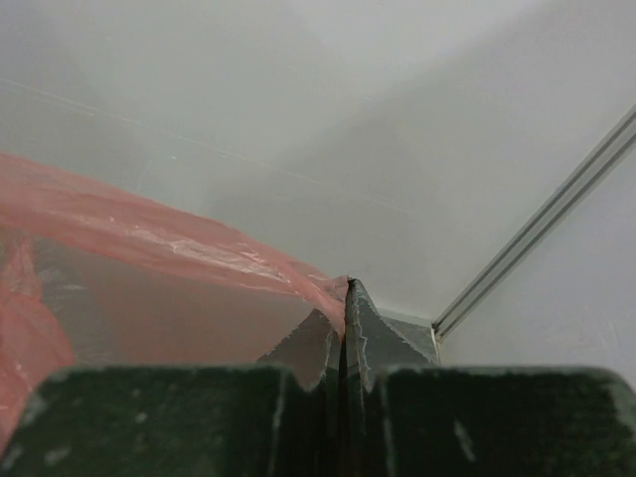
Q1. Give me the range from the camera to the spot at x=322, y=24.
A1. That's 0.525 metres.

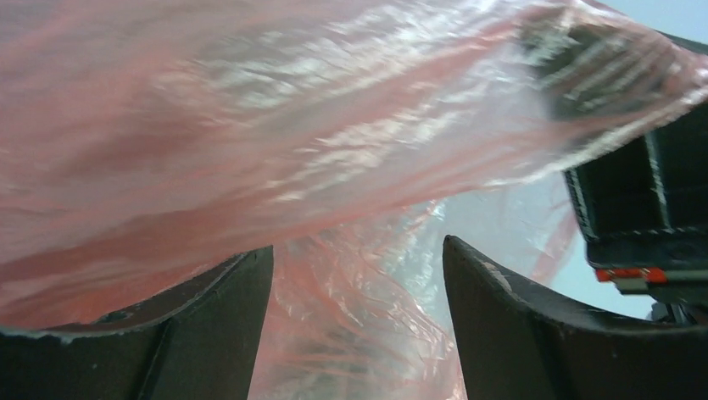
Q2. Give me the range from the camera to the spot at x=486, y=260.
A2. That's 0.114 metres.

